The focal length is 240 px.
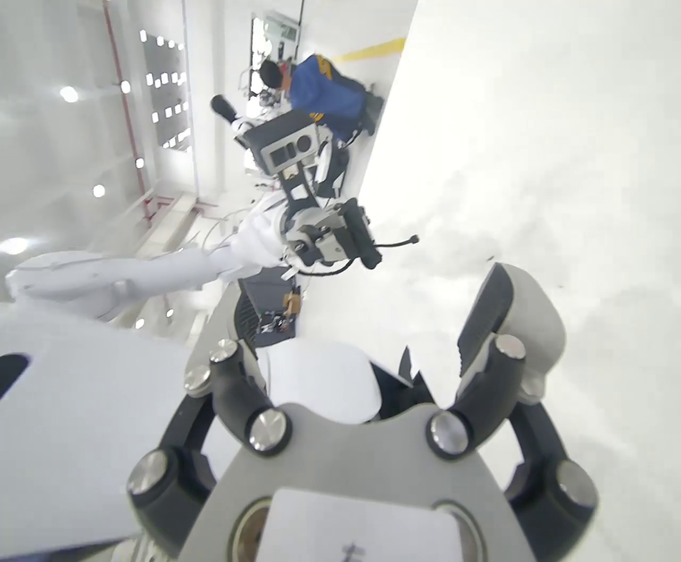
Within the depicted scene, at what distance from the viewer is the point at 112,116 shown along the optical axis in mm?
4656

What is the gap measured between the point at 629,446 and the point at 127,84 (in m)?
7.890

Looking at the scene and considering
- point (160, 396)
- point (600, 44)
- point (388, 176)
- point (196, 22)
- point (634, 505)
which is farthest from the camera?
point (196, 22)

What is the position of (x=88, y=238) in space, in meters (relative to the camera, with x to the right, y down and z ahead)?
(-4.919, -0.438, 4.270)

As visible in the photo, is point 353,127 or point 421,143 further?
point 353,127

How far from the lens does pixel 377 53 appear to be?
2354 mm

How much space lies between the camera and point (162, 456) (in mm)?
58

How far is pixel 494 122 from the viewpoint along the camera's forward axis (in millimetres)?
288

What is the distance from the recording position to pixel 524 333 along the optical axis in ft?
0.242

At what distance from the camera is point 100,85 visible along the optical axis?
4370mm

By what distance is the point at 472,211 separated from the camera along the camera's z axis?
306mm

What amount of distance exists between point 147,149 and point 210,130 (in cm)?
145.8

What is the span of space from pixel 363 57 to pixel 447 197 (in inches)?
127.71

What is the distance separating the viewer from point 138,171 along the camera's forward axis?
536.2 centimetres

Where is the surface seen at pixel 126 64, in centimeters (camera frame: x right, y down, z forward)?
(-475.4, -402.5, 477.7)

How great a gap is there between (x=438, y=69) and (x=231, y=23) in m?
7.040

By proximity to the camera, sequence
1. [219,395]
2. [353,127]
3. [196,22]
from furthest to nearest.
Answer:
[196,22] → [353,127] → [219,395]

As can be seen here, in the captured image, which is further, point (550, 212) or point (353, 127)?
point (353, 127)

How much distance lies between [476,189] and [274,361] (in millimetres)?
414

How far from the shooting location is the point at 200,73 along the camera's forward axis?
16.866ft

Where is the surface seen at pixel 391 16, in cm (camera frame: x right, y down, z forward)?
(27.4, -224.9, 216.4)

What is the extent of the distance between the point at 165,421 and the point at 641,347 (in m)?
0.467

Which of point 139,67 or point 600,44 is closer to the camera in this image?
point 600,44
